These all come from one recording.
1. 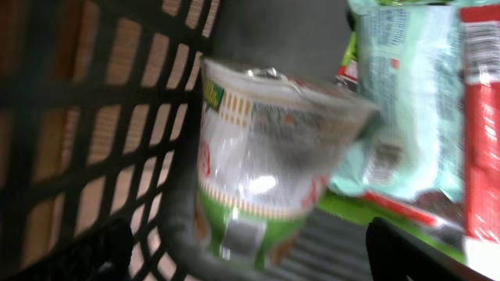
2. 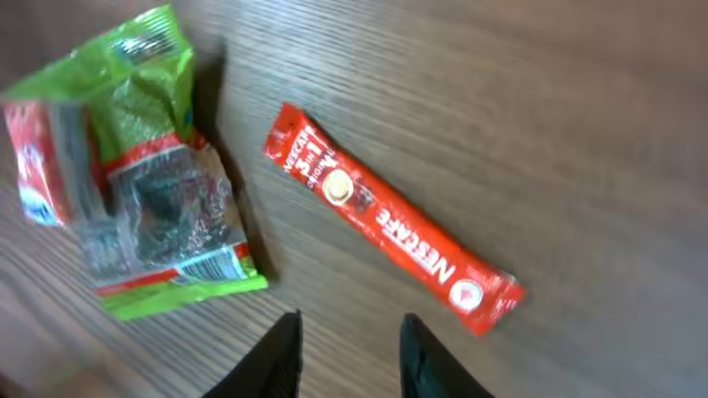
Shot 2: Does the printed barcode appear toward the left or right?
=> left
